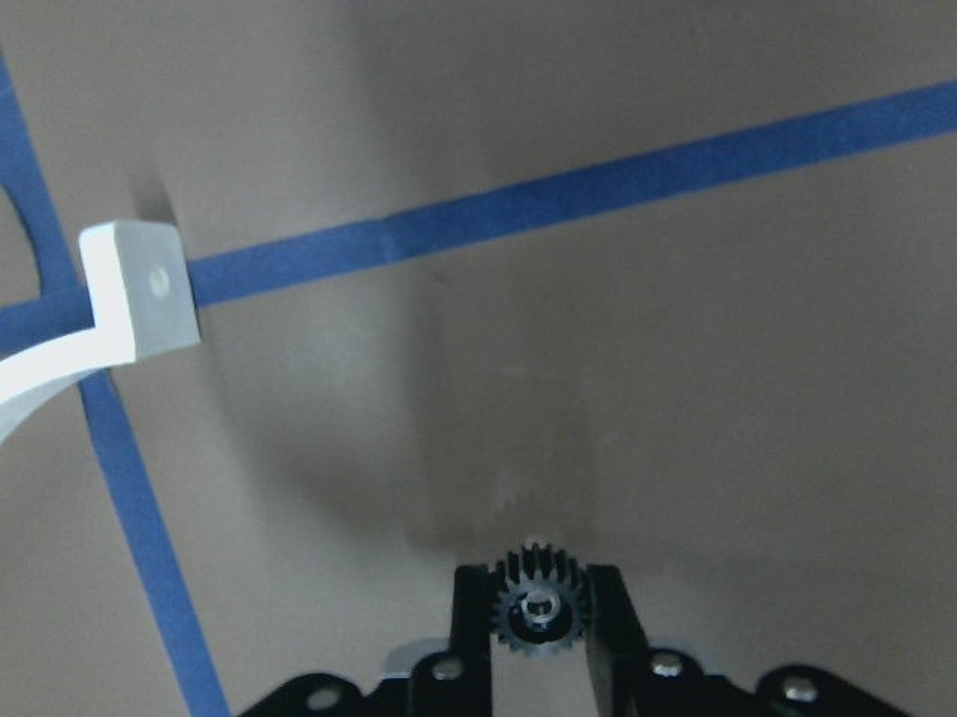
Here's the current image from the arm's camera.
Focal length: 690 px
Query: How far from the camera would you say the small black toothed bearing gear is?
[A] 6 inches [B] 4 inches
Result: A
